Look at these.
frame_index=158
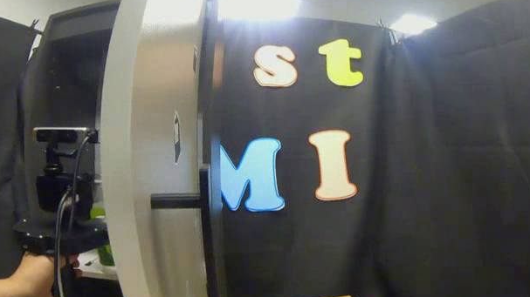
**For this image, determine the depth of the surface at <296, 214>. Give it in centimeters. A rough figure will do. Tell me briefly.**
Around 101 cm.

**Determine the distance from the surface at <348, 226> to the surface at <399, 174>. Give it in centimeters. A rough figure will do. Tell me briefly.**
It's about 32 cm.

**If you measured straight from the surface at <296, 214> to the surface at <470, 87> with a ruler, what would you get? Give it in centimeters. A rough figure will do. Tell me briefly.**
Roughly 85 cm.

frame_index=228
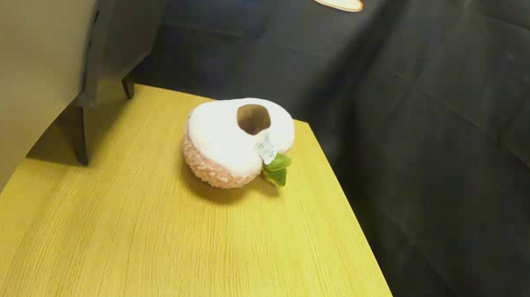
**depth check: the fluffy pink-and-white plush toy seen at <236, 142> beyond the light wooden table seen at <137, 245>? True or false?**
True

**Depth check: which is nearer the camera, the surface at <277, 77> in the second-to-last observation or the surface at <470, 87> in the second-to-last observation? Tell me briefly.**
It's the surface at <470, 87> in the second-to-last observation.

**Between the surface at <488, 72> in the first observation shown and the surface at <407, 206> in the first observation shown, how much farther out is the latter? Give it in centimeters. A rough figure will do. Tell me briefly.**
Something like 24 cm.

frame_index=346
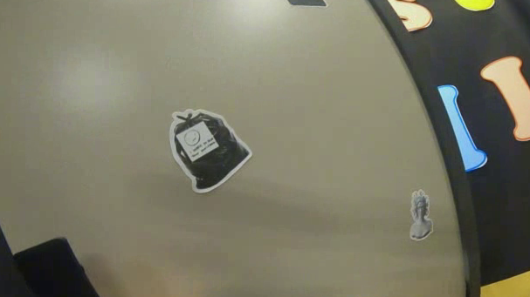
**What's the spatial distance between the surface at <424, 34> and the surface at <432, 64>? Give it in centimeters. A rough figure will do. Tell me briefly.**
Best guess: 16 cm.

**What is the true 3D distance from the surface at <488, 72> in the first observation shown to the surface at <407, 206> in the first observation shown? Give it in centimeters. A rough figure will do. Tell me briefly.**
I get 66 cm.

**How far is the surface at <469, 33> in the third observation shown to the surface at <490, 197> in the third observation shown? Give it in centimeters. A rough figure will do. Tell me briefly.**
Around 67 cm.

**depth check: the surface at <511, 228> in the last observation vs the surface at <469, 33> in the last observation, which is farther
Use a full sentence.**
That would be the surface at <469, 33> in the last observation.

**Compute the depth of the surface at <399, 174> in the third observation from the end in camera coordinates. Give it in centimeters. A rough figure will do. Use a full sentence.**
The camera is 105 cm from the surface at <399, 174> in the third observation from the end.

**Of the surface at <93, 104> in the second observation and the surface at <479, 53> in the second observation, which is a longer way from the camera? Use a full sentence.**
The surface at <479, 53> in the second observation is the more distant one.

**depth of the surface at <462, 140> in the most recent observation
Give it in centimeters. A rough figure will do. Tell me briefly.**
69 cm, roughly.

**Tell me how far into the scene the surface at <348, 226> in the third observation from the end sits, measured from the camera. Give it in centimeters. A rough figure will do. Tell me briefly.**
The depth is 102 cm.

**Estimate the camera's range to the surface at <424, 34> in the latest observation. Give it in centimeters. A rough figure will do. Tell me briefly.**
Looks like 83 cm.

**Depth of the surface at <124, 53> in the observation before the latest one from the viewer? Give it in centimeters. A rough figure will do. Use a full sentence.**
The surface at <124, 53> in the observation before the latest one sits about 34 cm away.

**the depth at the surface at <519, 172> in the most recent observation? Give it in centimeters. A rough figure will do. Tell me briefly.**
That's 58 cm.

